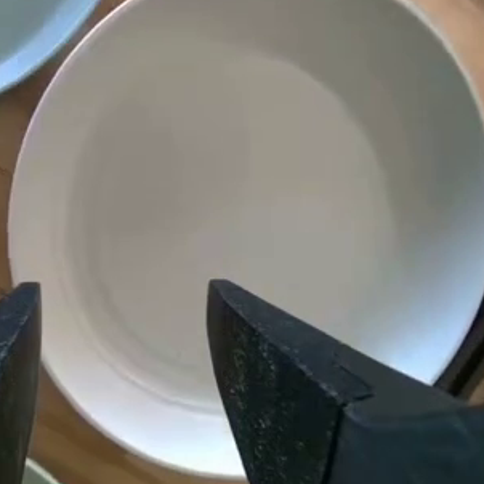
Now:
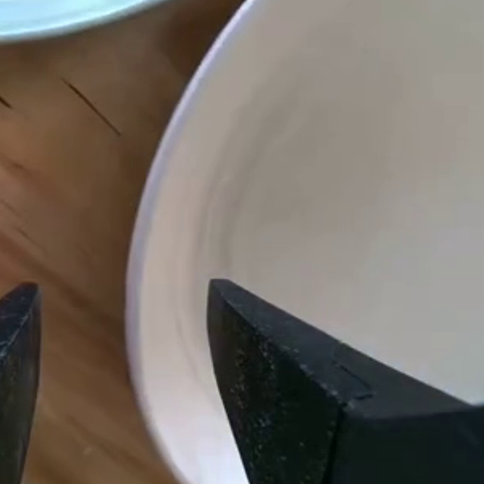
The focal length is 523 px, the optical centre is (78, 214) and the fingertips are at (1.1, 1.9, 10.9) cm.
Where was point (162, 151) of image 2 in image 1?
[16, 174]
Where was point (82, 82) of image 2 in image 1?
out of view
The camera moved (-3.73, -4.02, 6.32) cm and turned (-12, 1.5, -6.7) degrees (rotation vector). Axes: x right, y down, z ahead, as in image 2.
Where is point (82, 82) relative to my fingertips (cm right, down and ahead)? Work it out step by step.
Match in image 1: out of view, so can't triangulate
Depth by eye ≈ 12.5 cm
Right of the camera = (x - centre x) × depth / focal length = (82 - 78) × 12.5 / 523 = 0.1 cm
Down from the camera = (y - centre y) × depth / focal length = (82 - 214) × 12.5 / 523 = -3.2 cm
Offset = (right, down, depth) - fingertips = (0.1, -3.2, 12.5) - (1.1, 1.9, 10.9) = (-1.0, -5.1, 1.6) cm
Between the fingers? no
